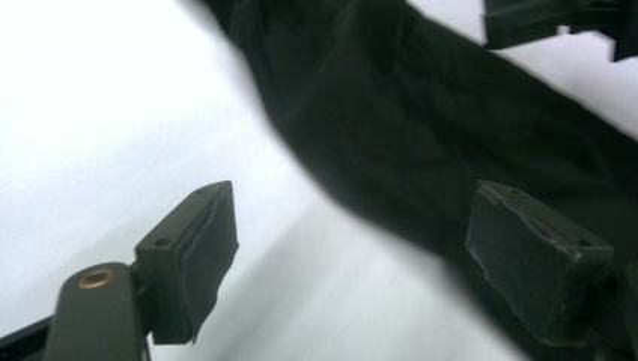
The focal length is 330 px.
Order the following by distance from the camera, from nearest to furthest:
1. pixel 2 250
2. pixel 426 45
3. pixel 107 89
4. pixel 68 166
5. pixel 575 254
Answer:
pixel 575 254 → pixel 2 250 → pixel 68 166 → pixel 107 89 → pixel 426 45

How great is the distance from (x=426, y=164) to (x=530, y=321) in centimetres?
15.8

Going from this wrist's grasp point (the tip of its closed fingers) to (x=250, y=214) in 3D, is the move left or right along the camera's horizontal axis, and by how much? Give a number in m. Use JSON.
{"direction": "left", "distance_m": 0.044}

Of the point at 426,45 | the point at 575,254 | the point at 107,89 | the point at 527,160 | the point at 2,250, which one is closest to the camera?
the point at 575,254

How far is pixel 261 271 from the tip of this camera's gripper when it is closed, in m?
0.055

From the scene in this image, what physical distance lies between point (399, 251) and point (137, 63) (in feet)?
0.620

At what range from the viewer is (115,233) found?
13.5 cm

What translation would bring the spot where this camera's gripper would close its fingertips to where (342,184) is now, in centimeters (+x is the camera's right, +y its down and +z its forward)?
(0.5, -0.5, 9.0)

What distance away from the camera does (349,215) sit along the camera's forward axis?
19.2cm

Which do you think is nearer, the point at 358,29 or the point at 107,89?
the point at 107,89

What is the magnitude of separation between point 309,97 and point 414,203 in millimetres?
103

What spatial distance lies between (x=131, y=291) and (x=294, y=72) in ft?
0.688

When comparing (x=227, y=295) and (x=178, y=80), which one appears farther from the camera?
(x=178, y=80)

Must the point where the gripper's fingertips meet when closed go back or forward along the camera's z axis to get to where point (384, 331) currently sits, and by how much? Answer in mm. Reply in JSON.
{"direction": "forward", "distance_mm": 28}

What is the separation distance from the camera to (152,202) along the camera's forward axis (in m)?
0.148

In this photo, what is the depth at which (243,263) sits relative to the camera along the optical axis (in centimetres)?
14.2

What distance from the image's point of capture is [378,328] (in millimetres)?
141

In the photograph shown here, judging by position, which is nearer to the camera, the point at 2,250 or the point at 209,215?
the point at 209,215

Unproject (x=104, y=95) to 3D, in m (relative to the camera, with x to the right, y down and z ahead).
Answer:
(-0.116, -0.046, 0.176)

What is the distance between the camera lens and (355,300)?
14.6 centimetres

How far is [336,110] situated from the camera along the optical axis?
231 mm

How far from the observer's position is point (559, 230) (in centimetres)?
7.2

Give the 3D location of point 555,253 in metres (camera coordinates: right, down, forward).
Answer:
(0.051, 0.016, 0.070)

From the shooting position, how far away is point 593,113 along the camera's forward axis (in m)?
0.285

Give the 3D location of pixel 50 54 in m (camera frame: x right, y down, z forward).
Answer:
(-0.151, -0.071, 0.182)

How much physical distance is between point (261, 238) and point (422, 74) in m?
0.207

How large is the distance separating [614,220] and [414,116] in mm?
158
